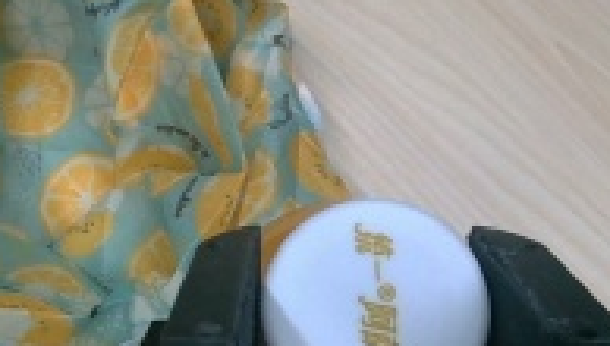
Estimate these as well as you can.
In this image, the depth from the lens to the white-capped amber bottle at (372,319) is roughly 9cm.
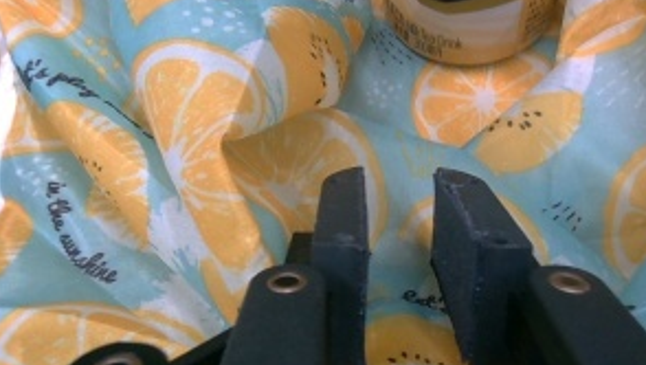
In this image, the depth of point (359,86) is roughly 17cm.
